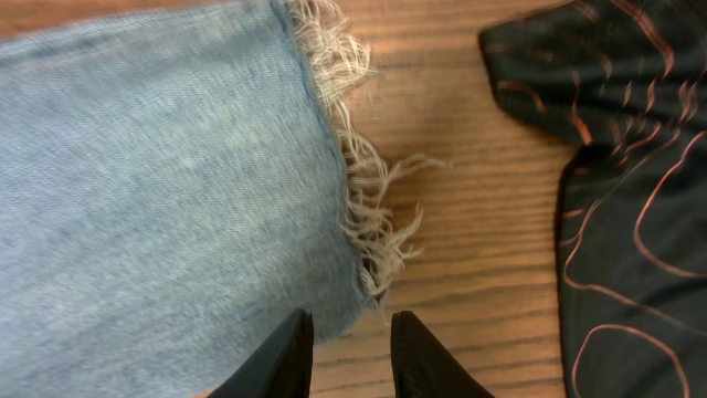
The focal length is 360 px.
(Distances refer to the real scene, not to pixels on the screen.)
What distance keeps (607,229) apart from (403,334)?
0.347ft

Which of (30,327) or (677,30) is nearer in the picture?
(677,30)

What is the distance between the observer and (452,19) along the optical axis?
131 mm

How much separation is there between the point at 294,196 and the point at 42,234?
106 millimetres

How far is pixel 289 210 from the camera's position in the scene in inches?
5.59

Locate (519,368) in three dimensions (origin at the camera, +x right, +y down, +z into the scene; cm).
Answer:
(7.1, 7.1, 14.9)

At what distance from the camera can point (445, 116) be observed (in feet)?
0.446

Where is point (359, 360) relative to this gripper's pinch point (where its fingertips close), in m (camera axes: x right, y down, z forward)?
(0.004, 0.034, 0.055)

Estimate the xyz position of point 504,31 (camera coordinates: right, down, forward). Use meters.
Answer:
(0.055, -0.060, 0.128)

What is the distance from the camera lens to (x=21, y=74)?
13.6cm

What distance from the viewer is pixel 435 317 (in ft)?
0.481

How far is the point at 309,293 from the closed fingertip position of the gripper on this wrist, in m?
0.052

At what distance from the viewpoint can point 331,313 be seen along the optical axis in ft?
0.477

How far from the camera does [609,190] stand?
133mm

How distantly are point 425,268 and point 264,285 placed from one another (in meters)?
0.066

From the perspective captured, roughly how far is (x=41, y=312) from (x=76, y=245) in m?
0.034

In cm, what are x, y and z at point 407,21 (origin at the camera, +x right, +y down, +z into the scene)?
(2.1, -6.5, 13.2)

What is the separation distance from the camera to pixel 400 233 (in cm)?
14.2

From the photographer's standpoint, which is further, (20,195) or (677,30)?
(20,195)

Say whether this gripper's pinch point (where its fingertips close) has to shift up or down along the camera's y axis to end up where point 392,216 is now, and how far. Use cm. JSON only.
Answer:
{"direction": "up", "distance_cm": 2.8}

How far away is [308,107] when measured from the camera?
0.136m

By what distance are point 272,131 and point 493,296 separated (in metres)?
0.110

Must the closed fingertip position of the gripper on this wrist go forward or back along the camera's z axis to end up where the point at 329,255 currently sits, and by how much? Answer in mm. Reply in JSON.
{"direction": "forward", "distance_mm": 48}

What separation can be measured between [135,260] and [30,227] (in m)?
0.046
